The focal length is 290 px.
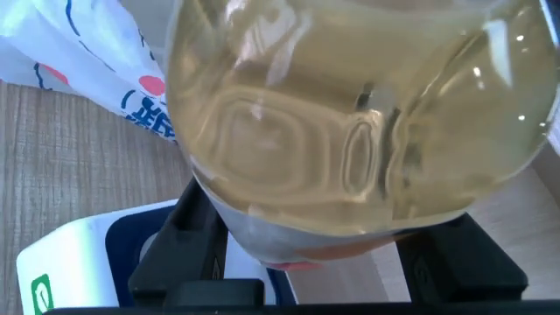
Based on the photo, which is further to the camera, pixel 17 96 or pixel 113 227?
pixel 17 96

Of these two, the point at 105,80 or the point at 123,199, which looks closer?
the point at 105,80

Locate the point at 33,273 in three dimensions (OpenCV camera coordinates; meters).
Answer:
(-0.109, 0.052, 0.126)

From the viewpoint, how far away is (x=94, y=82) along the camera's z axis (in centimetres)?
16.1

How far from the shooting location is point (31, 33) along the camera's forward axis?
0.456 feet

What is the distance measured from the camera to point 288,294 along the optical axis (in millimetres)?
173

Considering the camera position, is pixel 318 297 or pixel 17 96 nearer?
pixel 17 96

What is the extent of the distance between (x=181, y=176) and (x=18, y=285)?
0.400 ft

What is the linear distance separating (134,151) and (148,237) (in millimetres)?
107

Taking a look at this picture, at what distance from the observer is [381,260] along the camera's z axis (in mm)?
451

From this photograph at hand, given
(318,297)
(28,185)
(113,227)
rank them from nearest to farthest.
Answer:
(113,227) → (28,185) → (318,297)

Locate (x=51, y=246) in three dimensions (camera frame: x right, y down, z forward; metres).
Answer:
(-0.096, 0.038, 0.120)

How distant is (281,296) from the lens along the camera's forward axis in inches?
6.72

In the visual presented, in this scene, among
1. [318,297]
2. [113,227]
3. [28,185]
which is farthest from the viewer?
[318,297]

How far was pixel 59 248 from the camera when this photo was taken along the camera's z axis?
0.390 feet

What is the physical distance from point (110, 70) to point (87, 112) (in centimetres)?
6.7

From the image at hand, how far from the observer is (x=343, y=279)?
1.204 ft

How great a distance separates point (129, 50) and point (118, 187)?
9.7 cm

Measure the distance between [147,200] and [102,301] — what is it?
0.329ft

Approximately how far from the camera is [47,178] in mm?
167

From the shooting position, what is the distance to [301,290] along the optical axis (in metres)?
0.293

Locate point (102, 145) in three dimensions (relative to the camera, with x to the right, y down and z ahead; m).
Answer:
(-0.124, -0.008, 0.201)

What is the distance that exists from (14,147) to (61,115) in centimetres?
3.5
